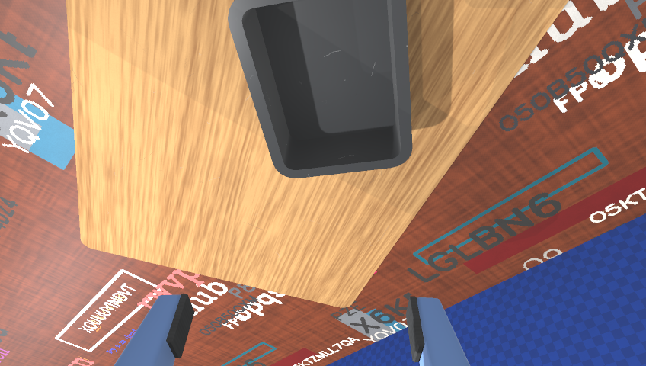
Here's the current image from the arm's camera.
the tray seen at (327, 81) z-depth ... 25cm
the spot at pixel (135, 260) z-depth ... 38cm
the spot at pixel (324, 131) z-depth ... 27cm
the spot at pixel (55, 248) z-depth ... 37cm
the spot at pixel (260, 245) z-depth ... 35cm
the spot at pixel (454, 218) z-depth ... 33cm
